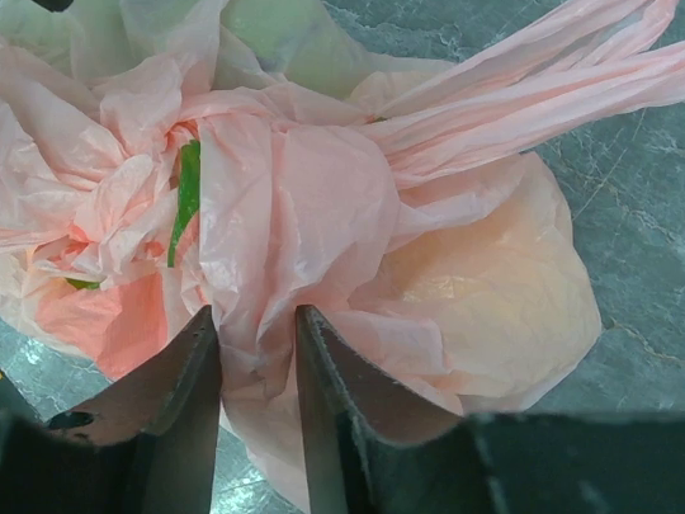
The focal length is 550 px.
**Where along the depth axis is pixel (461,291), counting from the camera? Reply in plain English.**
The depth of pixel (461,291) is 176 millimeters.

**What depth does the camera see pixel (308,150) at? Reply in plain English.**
Looking through the camera, pixel (308,150) is about 133 millimeters away.

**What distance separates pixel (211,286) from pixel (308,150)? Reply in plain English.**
The Euclidean distance from pixel (211,286) to pixel (308,150) measures 41 millimeters.

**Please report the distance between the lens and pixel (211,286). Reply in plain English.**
Along the camera's viewing axis, pixel (211,286) is 122 millimeters out.

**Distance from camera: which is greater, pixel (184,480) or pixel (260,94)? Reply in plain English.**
Of the two, pixel (184,480) and pixel (260,94), the farther is pixel (260,94).

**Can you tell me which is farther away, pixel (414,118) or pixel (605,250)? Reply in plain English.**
Between pixel (414,118) and pixel (605,250), the more distant from the lens is pixel (605,250).

